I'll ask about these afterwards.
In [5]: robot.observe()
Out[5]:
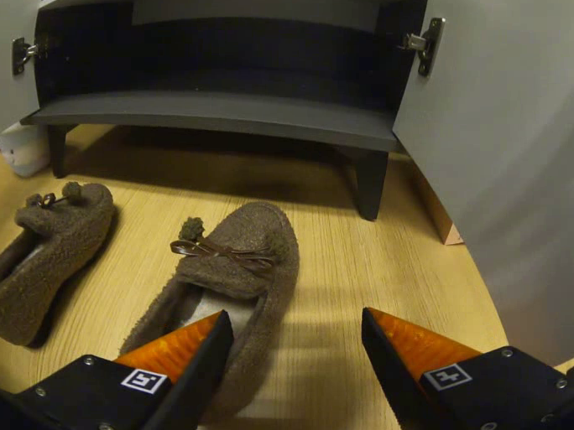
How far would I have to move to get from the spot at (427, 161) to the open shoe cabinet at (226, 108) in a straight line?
0.233 m
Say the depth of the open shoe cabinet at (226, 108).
0.290 m
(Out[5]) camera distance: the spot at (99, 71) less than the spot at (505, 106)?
no
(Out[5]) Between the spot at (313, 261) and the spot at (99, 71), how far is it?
0.523 m
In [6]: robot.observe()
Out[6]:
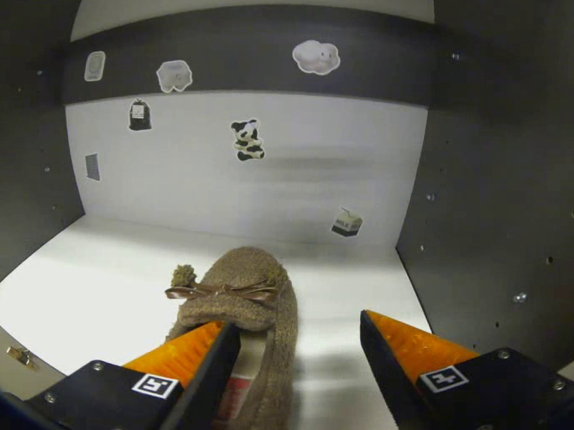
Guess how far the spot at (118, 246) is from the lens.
0.323 m
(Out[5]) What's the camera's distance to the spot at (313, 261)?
0.316 m
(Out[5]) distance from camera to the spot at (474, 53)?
0.121 m
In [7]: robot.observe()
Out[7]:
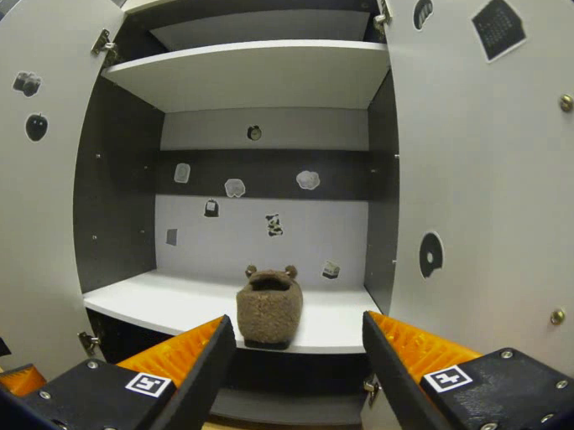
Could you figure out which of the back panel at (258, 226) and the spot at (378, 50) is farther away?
the back panel at (258, 226)
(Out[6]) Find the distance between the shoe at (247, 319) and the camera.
0.142 m
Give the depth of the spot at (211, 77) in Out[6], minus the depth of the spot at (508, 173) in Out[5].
0.137 m
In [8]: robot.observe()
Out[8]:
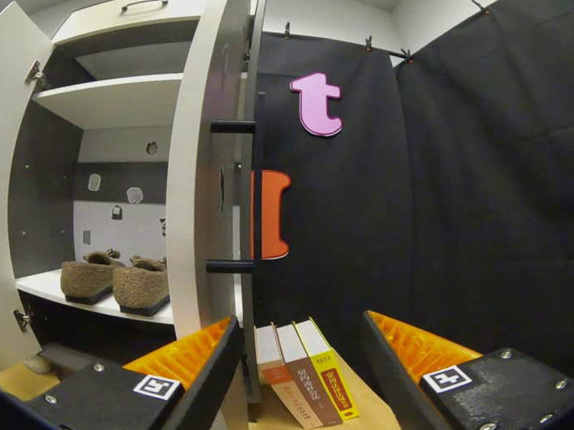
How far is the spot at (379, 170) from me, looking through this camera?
0.872 m
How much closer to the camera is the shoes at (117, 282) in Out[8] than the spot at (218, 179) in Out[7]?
0.249 m
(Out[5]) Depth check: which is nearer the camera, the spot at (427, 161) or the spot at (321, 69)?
the spot at (427, 161)
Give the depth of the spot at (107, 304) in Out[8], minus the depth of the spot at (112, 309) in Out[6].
0.161 m
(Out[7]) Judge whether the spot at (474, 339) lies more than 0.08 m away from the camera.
yes
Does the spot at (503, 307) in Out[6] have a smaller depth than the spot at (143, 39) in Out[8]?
yes
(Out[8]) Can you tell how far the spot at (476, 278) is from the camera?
0.619 m
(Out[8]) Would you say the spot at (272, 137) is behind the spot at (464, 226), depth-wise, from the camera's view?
yes
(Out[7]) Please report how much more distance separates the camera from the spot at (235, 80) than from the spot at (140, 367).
0.351 m
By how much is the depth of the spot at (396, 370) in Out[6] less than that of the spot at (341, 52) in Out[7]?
0.243 m
